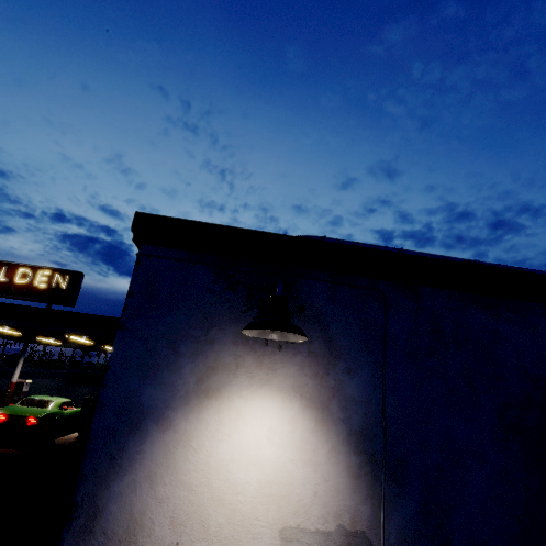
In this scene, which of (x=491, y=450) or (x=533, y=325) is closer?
(x=491, y=450)

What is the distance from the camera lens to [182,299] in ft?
9.68

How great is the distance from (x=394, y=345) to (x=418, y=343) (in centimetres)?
21

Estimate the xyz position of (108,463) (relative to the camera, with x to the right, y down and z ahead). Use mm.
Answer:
(-1167, 1348, 2551)

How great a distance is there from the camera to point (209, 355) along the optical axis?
112 inches

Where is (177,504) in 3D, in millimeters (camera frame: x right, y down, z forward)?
(-668, 1624, 2524)

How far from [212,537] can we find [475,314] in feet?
9.11

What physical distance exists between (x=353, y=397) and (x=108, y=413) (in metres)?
1.88

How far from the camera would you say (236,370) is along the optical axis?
2829 millimetres

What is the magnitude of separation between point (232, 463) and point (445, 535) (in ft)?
5.47

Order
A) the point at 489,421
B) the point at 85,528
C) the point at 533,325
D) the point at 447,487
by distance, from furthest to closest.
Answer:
the point at 533,325 > the point at 489,421 > the point at 447,487 > the point at 85,528

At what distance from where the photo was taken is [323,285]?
3122 millimetres

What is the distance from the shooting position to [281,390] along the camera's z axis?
2.82 meters

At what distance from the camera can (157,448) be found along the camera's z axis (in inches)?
103

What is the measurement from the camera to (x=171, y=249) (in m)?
3.07

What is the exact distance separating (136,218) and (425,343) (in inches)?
107

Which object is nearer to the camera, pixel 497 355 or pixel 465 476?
pixel 465 476

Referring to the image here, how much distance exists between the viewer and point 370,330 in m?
3.05

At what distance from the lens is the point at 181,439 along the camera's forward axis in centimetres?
264

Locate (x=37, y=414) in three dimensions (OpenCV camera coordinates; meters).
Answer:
(-9.31, 5.62, 14.25)

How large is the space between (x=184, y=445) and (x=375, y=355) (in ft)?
5.45

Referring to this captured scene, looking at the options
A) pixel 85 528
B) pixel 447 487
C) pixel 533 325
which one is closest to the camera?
pixel 85 528

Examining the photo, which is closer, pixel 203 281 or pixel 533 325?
pixel 203 281
